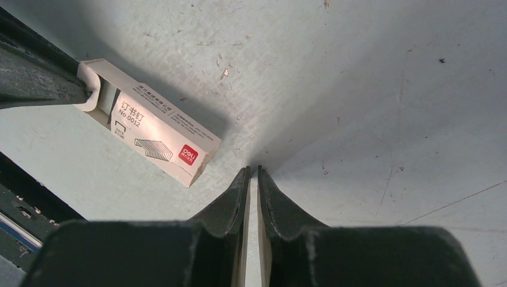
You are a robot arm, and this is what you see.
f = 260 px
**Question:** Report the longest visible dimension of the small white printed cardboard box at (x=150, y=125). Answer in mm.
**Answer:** 81mm.

